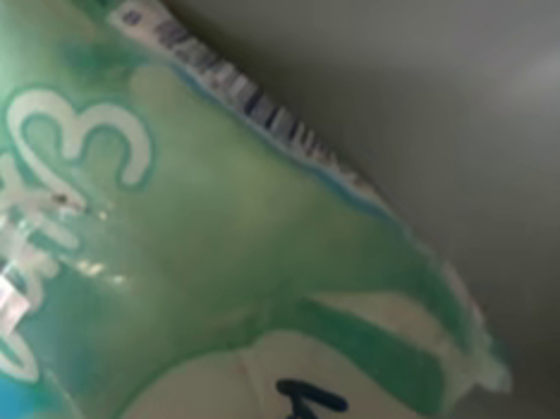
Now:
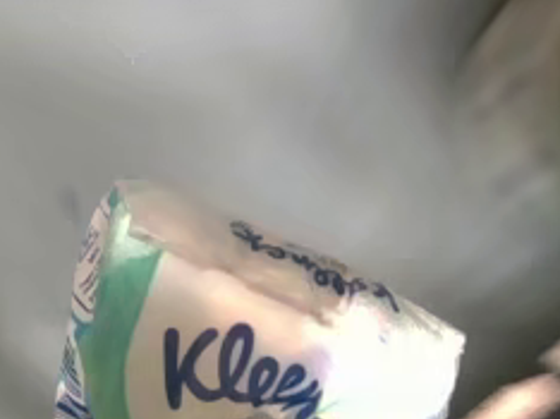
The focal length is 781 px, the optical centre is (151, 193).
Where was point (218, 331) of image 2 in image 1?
moved
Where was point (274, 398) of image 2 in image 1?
moved
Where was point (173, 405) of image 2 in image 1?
moved
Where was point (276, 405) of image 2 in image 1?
moved
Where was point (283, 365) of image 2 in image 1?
moved
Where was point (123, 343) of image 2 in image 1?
moved
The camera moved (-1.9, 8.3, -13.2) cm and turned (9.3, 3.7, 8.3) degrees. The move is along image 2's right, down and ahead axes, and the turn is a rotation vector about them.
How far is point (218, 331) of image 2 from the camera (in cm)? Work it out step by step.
Match in image 1: it moved, so can't triangulate
Depth by eye ≈ 7.5 cm
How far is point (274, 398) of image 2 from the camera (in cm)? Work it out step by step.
Match in image 1: it moved, so can't triangulate
Depth by eye ≈ 7.5 cm
